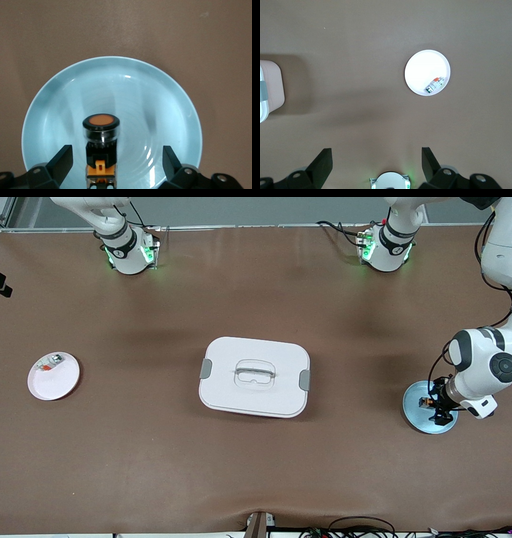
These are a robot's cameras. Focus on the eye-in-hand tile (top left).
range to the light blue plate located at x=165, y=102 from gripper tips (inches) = 3.0
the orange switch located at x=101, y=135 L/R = left
